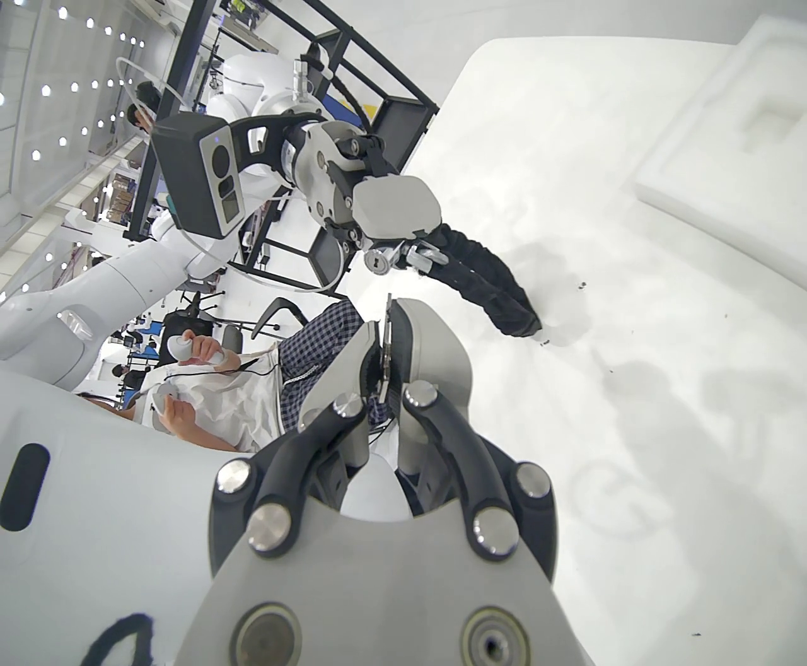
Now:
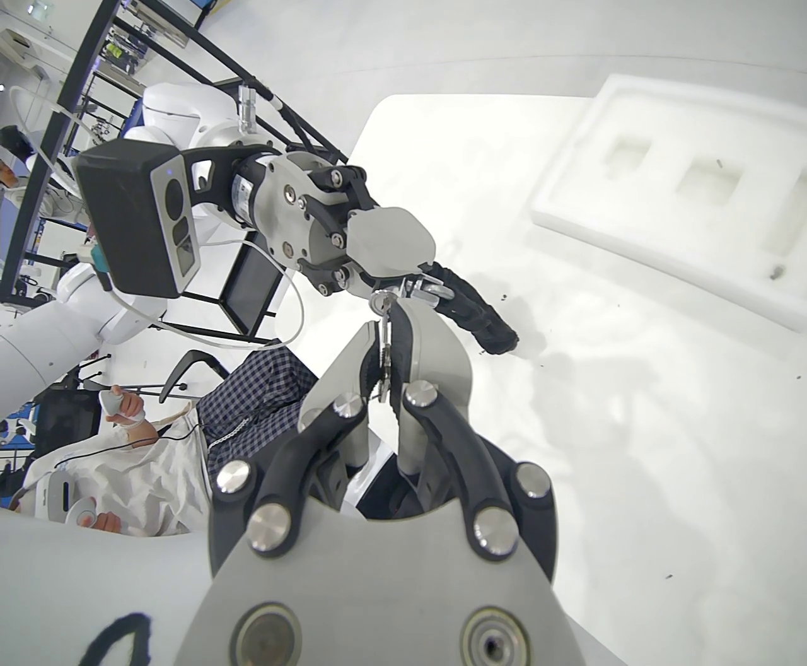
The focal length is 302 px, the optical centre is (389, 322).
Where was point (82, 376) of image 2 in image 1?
[201, 306]
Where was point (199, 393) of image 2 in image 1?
[285, 334]
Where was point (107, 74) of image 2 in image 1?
[231, 30]
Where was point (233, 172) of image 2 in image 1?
[283, 137]
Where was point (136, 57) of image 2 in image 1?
[257, 10]
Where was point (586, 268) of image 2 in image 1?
[693, 263]
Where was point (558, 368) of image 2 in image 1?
[631, 379]
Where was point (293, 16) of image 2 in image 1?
out of view
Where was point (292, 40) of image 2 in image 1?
out of view
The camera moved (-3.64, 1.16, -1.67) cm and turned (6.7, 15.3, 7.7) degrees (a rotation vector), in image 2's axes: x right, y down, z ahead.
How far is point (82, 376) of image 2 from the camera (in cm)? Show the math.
Match in image 1: (201, 306)
Lens distortion: too large to triangulate
Depth ≈ 329.9 cm
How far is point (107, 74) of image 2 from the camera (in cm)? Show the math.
Match in image 1: (231, 30)
Lens distortion: too large to triangulate
Depth ≈ 444.6 cm
